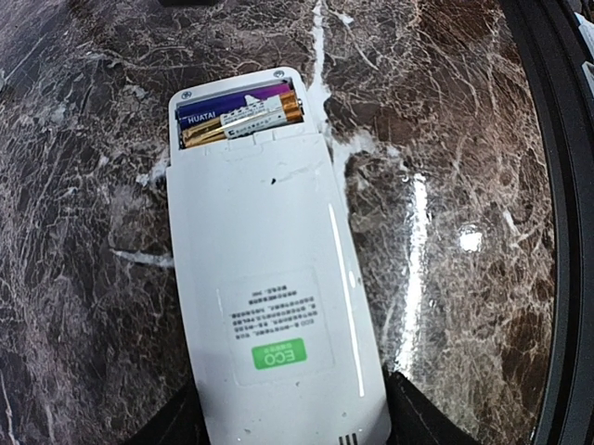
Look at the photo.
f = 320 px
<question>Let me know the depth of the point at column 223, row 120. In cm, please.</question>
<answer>About 10.6 centimeters.</answer>
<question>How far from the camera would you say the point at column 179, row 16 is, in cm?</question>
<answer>About 14.3 centimeters.</answer>
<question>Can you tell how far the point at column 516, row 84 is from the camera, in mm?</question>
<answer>About 123 millimeters.</answer>
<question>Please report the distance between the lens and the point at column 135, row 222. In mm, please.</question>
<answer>About 114 millimeters.</answer>
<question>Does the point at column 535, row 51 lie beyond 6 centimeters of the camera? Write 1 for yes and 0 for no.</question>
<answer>1</answer>
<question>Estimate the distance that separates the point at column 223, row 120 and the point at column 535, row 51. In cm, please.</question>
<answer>About 18.4 centimeters.</answer>
